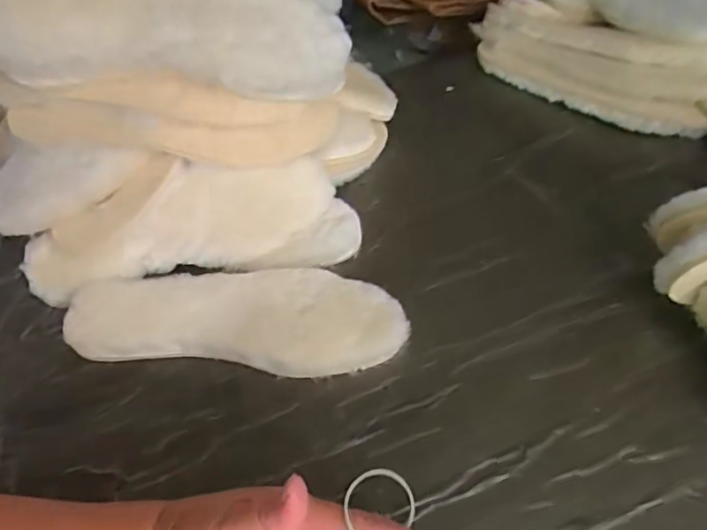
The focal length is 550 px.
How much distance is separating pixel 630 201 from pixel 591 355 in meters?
0.175

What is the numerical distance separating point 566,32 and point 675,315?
1.130 ft

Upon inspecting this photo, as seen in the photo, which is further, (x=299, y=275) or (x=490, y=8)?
(x=490, y=8)

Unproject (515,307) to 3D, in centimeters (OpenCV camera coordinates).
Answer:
(13.9, 3.7, 46.9)

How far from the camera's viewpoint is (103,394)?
0.441 meters

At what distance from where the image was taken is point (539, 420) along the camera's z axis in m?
0.410

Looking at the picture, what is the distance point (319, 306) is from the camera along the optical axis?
1.485ft

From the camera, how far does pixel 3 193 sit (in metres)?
0.463

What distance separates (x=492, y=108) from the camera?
2.006ft

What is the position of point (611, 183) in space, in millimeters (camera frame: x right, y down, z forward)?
(256, -81, 544)

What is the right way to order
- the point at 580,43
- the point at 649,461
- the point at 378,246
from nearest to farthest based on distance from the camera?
the point at 649,461 < the point at 378,246 < the point at 580,43

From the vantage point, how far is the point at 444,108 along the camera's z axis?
0.622m

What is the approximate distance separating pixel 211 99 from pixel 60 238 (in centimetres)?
18.0

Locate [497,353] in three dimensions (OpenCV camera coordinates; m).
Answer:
(0.116, 0.072, 0.444)

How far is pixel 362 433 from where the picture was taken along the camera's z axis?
1.346ft

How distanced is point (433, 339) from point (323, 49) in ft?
0.839

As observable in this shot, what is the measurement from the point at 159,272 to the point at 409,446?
0.861 ft

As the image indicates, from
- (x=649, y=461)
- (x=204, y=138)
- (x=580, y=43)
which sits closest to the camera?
(x=649, y=461)

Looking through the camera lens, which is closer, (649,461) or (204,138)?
(649,461)

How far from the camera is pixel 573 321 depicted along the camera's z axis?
18.04 inches

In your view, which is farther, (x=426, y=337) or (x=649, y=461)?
(x=426, y=337)

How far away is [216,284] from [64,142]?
170 mm

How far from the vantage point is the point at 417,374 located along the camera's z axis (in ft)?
1.434
